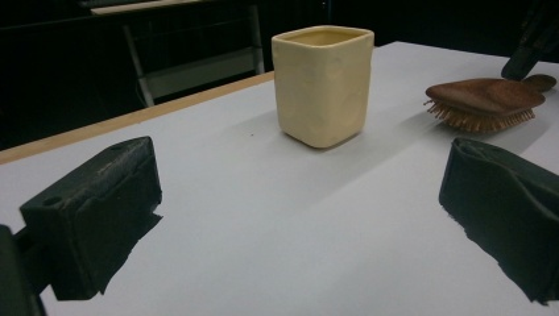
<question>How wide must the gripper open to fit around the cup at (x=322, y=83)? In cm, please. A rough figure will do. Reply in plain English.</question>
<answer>The real-world width of the cup at (x=322, y=83) is close to 10 cm.</answer>
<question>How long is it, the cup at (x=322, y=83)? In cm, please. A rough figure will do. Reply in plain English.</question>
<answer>The object referred to as the cup at (x=322, y=83) is roughly 14 cm long.</answer>
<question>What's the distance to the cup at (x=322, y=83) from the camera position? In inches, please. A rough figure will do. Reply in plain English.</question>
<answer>The cup at (x=322, y=83) sits 10 in from the camera.</answer>
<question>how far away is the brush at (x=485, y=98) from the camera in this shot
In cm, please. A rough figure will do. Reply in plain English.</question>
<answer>The brush at (x=485, y=98) sits 29 cm from the camera.</answer>
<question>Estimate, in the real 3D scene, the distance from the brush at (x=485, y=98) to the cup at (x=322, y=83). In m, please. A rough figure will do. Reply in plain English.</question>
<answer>Taking depth into account, the brush at (x=485, y=98) and the cup at (x=322, y=83) are 0.18 m apart.</answer>
